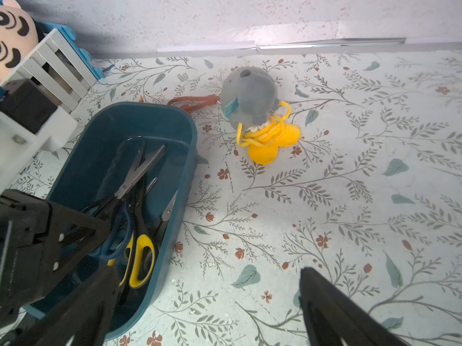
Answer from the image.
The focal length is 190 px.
How much left-right adjustment before the fingers are lined up with the grey plush toy located at (249, 94) (m)? Round it.
right by 0.05
How far forward, along the gripper's axis, is the grey plush toy located at (249, 94) from the tips of the jaws (m)? Round it.
0.20
